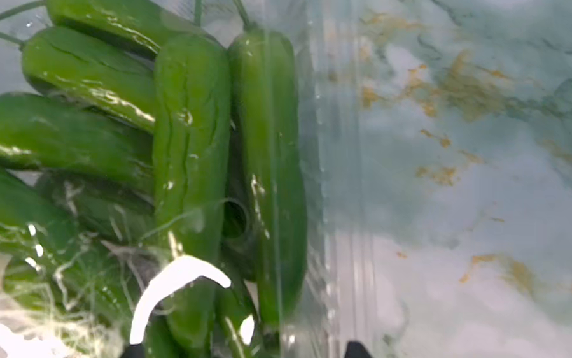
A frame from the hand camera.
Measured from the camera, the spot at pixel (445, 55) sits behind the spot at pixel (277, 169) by 32 mm.
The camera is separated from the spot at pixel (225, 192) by 124 mm.
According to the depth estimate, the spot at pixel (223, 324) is 129 mm from the camera.
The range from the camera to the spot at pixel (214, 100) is 115 mm.
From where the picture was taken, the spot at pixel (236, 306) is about 128 mm away.
